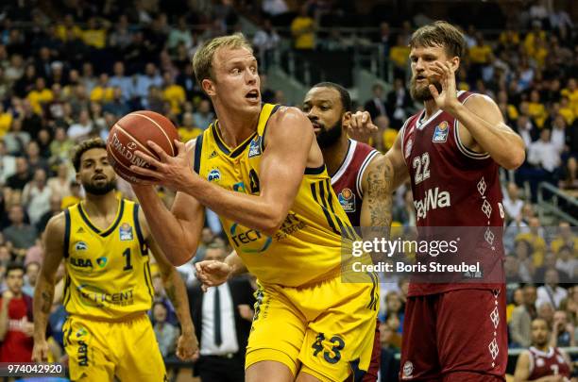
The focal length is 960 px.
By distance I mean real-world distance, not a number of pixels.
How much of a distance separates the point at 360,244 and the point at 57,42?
15398 mm

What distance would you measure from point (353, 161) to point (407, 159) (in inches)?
15.8

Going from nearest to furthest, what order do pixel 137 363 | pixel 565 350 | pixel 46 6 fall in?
1. pixel 137 363
2. pixel 565 350
3. pixel 46 6

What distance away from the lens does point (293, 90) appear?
20875mm

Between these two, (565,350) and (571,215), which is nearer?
(565,350)

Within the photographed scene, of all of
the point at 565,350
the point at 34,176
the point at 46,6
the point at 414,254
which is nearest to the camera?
the point at 414,254

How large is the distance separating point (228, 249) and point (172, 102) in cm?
584

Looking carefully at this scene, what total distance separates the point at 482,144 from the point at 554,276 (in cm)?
828

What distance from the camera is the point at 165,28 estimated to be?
69.1 ft

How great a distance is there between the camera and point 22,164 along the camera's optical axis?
14703 millimetres

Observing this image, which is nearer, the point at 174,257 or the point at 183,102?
the point at 174,257

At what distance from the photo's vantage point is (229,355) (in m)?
9.77

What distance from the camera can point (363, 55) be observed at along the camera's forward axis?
22.5 m

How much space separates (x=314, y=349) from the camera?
4992mm

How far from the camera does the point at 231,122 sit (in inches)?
203

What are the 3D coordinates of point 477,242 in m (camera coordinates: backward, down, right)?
(-5.79, 0.31, 1.14)

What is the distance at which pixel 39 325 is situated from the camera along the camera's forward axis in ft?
25.0

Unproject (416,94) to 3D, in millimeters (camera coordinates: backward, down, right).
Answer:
(-5934, -598, 789)

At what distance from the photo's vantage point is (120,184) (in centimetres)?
1417

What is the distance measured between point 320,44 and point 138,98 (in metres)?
6.07

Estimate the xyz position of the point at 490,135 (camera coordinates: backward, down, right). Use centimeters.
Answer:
(-538, -31, 113)

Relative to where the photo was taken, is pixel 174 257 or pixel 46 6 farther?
pixel 46 6

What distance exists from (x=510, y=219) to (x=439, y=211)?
10.1m
